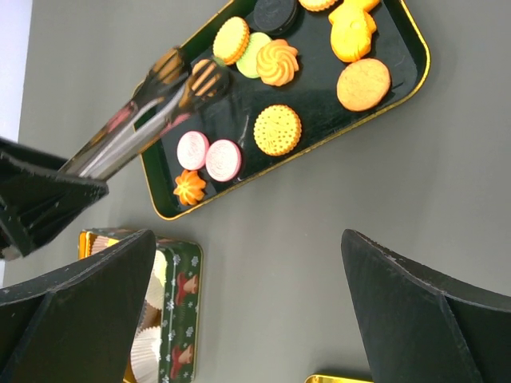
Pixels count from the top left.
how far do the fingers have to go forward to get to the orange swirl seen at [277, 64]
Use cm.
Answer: approximately 20.0 cm
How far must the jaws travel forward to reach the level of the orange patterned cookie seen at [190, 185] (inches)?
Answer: approximately 6.1 in
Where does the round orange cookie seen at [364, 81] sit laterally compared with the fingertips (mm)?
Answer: 94 mm to the right
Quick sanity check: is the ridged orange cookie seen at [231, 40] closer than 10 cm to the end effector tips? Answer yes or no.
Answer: no
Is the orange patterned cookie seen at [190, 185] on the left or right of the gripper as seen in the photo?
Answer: left
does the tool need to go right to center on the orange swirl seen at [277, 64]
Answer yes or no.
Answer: yes
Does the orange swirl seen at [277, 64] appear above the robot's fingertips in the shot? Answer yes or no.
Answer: yes
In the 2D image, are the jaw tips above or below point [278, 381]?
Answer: above
